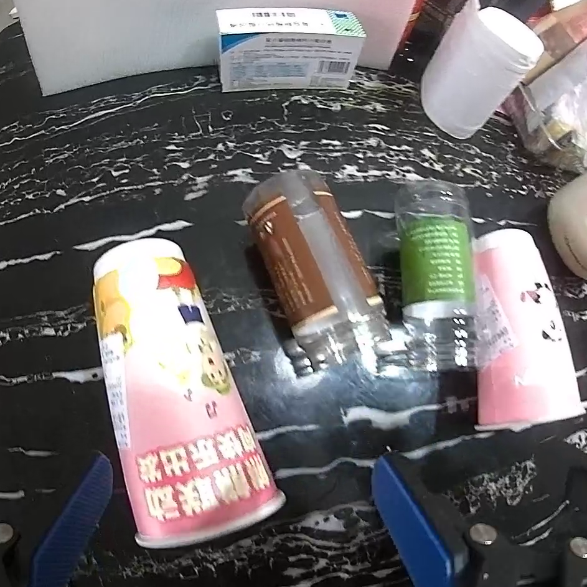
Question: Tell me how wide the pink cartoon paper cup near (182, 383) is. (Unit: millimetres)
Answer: around 70 mm

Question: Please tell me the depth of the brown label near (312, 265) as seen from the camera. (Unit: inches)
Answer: around 8.5 in

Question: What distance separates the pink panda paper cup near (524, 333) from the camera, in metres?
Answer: around 0.203 m

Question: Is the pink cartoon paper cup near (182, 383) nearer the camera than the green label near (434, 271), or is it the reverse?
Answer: the pink cartoon paper cup

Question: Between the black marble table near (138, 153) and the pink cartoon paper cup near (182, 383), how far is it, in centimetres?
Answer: around 21.4 cm

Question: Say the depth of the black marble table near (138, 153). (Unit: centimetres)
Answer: around 28.7 cm

